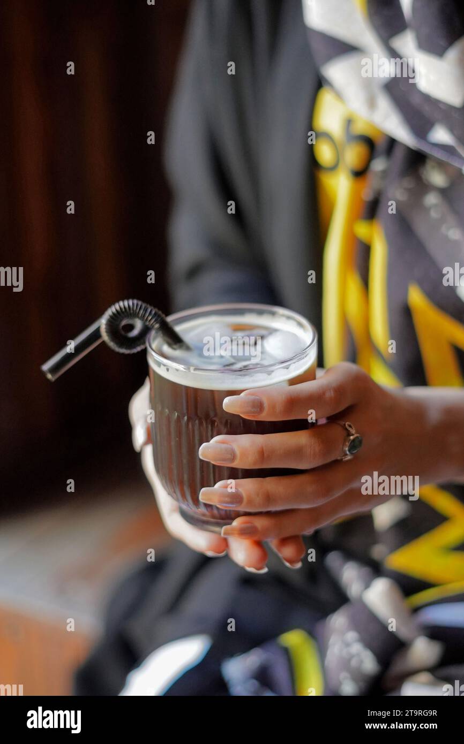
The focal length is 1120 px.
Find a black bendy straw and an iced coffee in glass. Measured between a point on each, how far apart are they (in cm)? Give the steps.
Black bendy straw: pixel (116, 334), depth ≈ 55.5 cm
Iced coffee in glass: pixel (209, 381), depth ≈ 52.7 cm
Offset in the image plane ≈ 5.2 cm
Depth offset = 55.5 - 52.7 = 2.8 cm
Distance = sqrt(offset in the image plane^2 + depth offset^2) = sqrt(5.2^2 + 2.8^2) = 5.9 cm
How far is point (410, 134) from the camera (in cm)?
63.7
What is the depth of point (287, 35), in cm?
72.0
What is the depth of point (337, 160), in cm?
68.5
